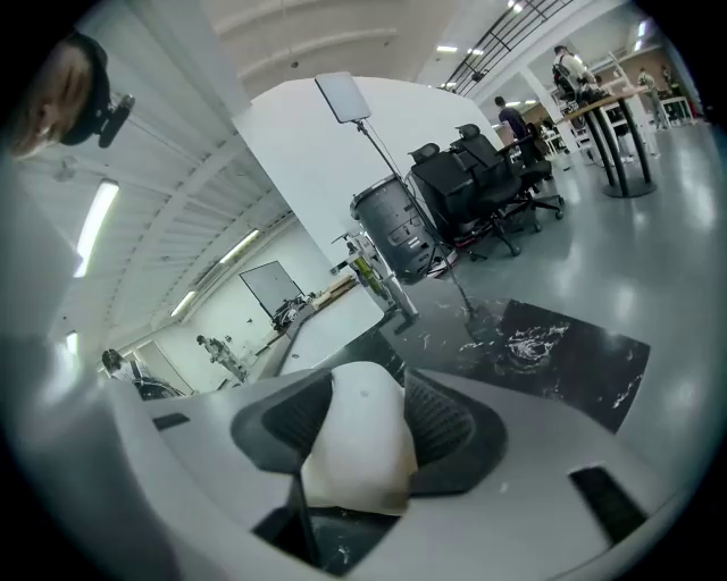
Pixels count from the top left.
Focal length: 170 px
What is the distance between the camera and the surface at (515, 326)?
0.13 m
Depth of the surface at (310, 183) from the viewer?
1.35 m
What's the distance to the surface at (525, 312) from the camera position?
0.13 m
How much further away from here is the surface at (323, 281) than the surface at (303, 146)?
3.35 m
